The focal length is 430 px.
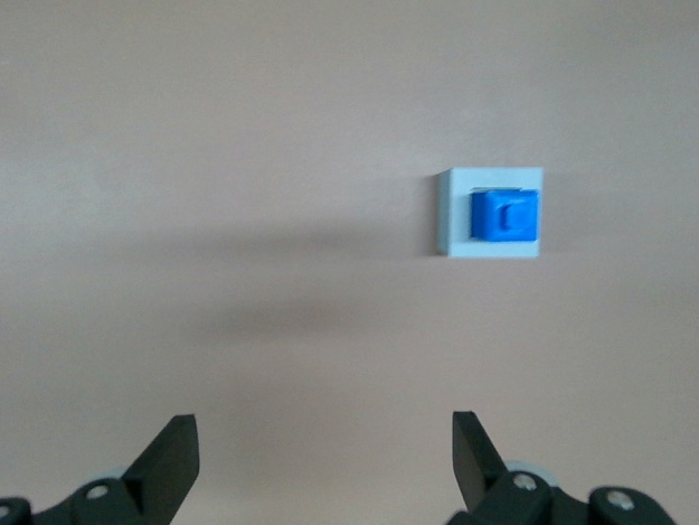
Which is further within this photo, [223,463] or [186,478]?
[223,463]

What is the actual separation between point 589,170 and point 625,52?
0.451 ft

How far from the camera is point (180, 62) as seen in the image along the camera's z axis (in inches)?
19.86

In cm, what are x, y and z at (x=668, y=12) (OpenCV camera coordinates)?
(35.9, -28.2, 47.6)

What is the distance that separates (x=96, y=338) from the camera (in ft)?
1.818

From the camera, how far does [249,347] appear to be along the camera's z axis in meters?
0.548

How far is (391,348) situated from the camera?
541 mm

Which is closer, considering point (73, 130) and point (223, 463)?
point (73, 130)

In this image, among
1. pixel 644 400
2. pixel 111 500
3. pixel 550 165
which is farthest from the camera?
pixel 644 400

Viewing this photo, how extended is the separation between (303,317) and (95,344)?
272 mm

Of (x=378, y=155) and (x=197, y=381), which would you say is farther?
(x=197, y=381)

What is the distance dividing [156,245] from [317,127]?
0.807ft

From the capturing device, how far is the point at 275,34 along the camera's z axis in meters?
0.496

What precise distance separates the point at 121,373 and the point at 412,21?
562 millimetres

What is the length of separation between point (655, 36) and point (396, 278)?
1.327ft

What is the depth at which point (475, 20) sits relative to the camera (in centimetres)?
48.5

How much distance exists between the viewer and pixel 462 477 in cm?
12.3

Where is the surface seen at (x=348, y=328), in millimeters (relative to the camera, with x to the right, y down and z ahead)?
(-1, 82, 540)

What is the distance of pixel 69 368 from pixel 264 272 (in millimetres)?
289

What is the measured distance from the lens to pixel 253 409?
0.559 meters

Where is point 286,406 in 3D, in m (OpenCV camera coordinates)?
(-0.081, 0.186, 0.557)

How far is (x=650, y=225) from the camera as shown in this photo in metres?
0.507

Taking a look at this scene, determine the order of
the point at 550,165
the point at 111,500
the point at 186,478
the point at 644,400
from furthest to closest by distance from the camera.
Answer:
the point at 644,400, the point at 550,165, the point at 186,478, the point at 111,500
